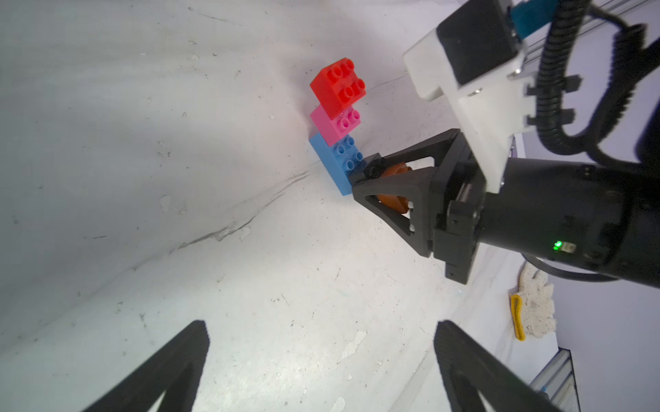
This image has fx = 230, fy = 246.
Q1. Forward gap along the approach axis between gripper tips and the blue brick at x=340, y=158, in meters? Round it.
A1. ~0.15 m

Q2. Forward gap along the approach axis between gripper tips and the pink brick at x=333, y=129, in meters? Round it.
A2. ~0.15 m

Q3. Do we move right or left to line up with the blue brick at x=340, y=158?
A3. right

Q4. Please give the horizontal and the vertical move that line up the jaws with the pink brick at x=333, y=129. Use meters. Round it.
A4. right by 0.01 m, then up by 0.05 m

